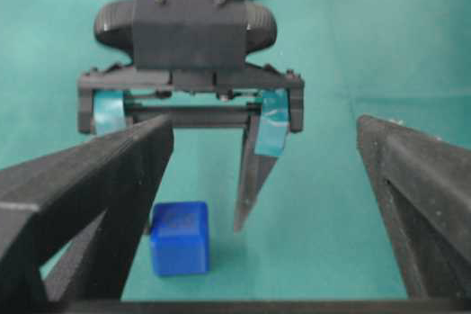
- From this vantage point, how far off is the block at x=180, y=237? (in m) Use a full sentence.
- The camera sees the block at x=180, y=237 at a depth of 0.36 m.
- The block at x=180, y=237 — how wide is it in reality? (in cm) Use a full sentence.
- The span of the block at x=180, y=237 from edge to edge is 4 cm.
